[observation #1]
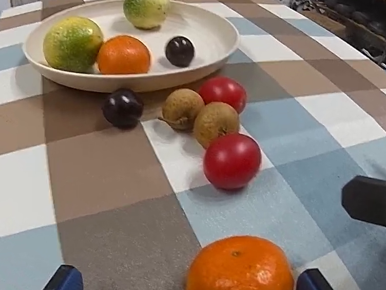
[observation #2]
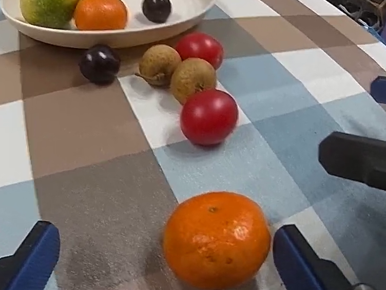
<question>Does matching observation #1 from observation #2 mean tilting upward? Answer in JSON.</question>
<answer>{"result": "yes"}</answer>
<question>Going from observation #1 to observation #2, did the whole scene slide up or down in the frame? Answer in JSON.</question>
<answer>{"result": "up"}</answer>
